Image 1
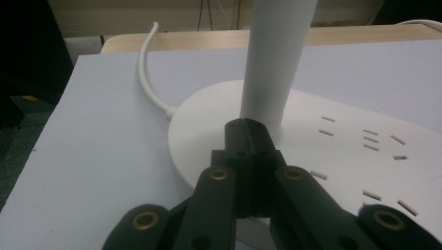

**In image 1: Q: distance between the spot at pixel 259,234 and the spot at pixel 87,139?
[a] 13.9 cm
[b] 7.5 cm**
[a] 13.9 cm

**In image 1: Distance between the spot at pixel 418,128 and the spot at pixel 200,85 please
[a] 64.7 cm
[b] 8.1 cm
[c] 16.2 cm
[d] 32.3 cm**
[c] 16.2 cm

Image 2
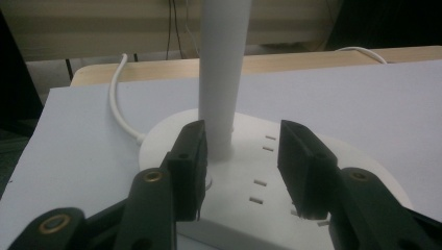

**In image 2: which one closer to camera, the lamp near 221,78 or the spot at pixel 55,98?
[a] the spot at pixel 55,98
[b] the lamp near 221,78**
[b] the lamp near 221,78

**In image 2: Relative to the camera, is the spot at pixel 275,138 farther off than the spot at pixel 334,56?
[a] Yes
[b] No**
[b] No

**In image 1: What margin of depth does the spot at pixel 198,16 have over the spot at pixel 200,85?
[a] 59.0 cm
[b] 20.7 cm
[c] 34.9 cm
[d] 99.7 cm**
[d] 99.7 cm

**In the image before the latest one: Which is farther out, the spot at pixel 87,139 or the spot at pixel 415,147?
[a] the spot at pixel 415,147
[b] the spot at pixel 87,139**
[b] the spot at pixel 87,139

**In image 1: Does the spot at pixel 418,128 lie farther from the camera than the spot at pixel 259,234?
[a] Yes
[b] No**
[a] Yes

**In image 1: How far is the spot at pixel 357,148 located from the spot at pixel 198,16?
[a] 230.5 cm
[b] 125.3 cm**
[b] 125.3 cm

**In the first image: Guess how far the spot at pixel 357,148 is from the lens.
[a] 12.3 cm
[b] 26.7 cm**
[a] 12.3 cm

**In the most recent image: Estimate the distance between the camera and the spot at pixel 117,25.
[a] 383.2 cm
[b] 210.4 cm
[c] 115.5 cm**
[c] 115.5 cm

